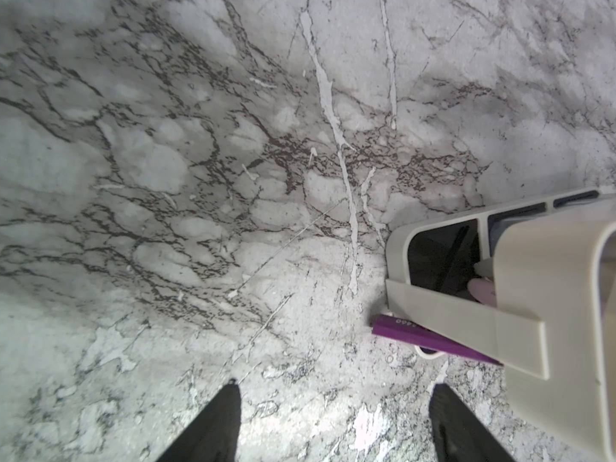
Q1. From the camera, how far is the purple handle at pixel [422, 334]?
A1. 154 millimeters

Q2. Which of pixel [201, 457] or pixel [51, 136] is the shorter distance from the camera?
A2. pixel [201, 457]

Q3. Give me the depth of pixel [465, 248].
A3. 178 millimeters

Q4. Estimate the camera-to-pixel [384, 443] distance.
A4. 183 millimeters

